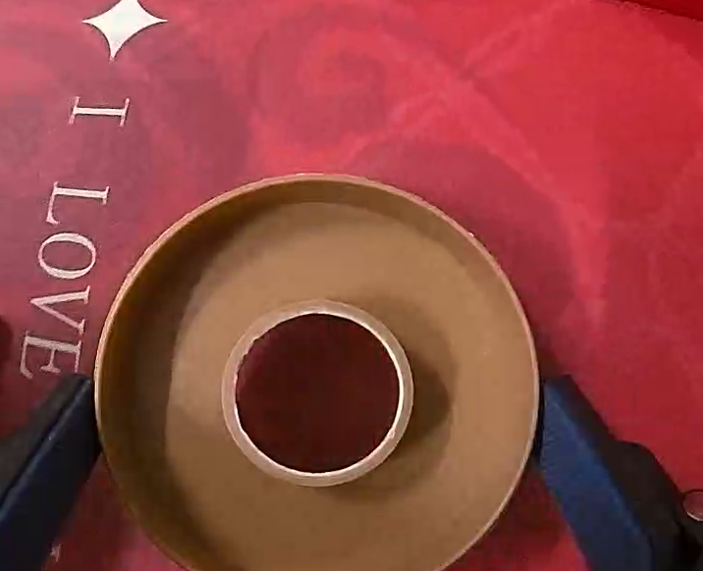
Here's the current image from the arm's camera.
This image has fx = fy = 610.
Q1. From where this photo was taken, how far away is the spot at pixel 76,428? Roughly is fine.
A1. 9 centimeters

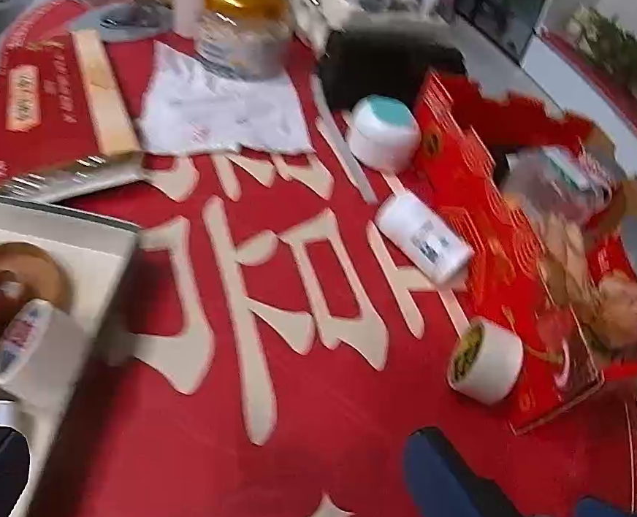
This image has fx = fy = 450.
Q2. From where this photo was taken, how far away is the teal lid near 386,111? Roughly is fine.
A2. 38 centimeters

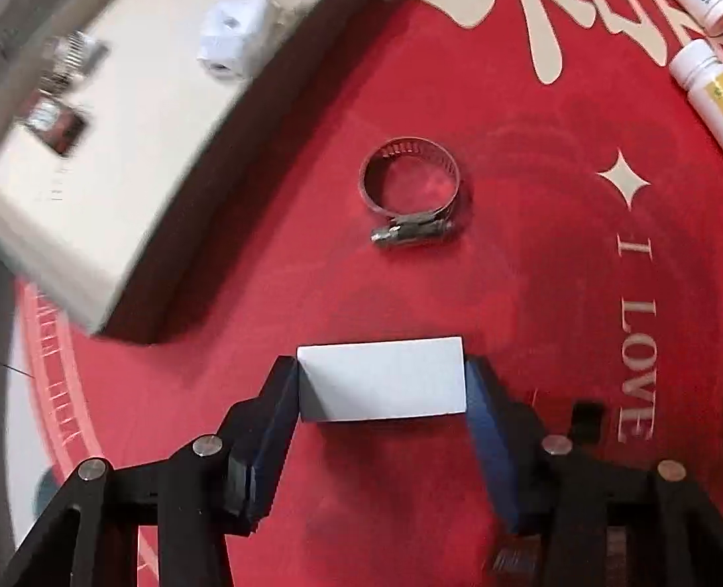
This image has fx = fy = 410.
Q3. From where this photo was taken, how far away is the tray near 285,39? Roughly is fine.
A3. 13 centimeters

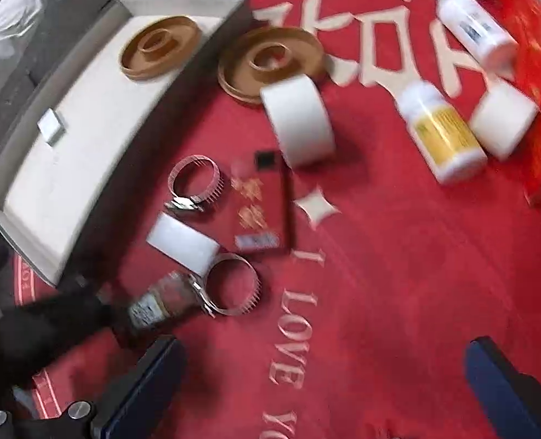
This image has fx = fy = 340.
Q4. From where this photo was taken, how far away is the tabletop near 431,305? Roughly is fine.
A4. 17 centimeters

